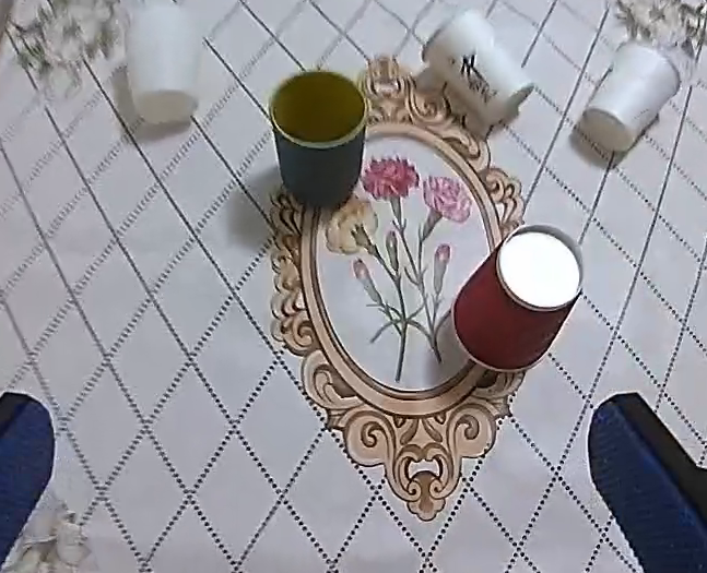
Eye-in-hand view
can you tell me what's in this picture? several cups, including a red one, a dark one with a yellowish inside and three white ones, sit on a light tablecloth with a diamond pattern and a framed flower print, with blue and black gripper fingers at the bottom edges.
Report the depth value at the surface at (32, 131). Round it. 0.62 m
Based on this photo, what's the distance between the red ribbed paper cup at (515, 299) and the surface at (403, 122)? Round it. 0.28 m
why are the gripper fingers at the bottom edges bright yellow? they aren't yellow, they're blue and black.
Which sits closer to the camera, the red ribbed paper cup at (515, 299) or the surface at (403, 122), in this frame? the red ribbed paper cup at (515, 299)
Guess how far the surface at (175, 176) is from the lens. Round it. 0.60 m
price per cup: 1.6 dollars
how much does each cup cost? 1.6 dollars
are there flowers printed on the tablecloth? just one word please yes
